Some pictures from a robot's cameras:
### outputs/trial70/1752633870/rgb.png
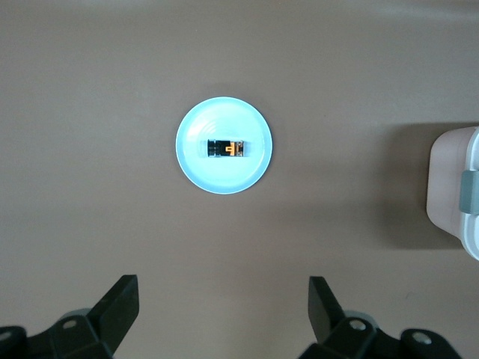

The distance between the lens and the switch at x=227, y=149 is 53.9 centimeters.
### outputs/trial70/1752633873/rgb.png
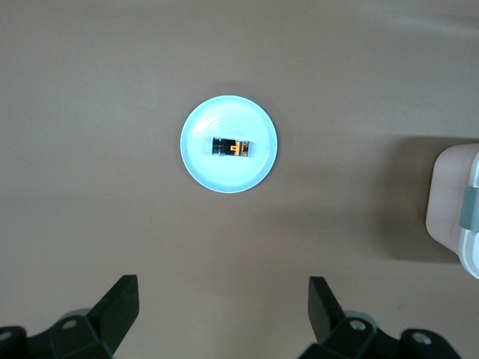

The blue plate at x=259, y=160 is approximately 18.6 centimeters in width.
